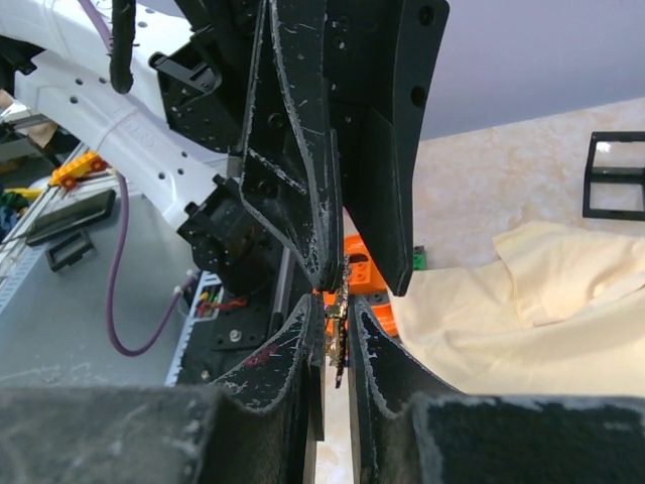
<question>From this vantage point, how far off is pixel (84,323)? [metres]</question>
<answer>Pixel (84,323) sits about 0.623 m away.</answer>
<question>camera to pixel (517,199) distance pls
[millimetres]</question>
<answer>Its depth is about 541 mm.</answer>
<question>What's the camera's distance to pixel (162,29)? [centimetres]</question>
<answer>About 31.6 cm.</answer>
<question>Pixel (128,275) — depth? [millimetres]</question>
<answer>I'd estimate 668 mm.</answer>
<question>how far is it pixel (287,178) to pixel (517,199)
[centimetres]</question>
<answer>That's roughly 44.6 cm.</answer>
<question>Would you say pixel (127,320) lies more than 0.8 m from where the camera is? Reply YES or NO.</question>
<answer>NO</answer>
